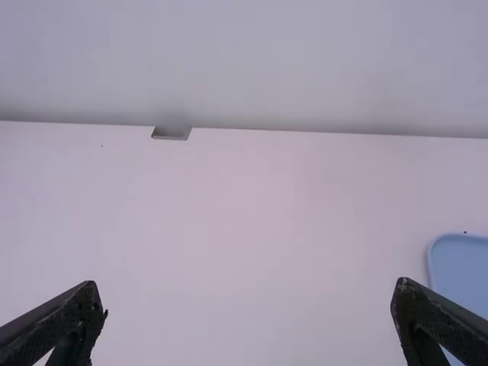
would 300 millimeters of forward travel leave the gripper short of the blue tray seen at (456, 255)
No
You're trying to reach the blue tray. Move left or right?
With the gripper as reference, the blue tray sits to the right.
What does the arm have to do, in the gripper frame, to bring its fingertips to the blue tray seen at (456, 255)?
The hand-frame displacement from the fingertips to the blue tray seen at (456, 255) is 229 millimeters right, 136 millimeters down and 189 millimeters forward.
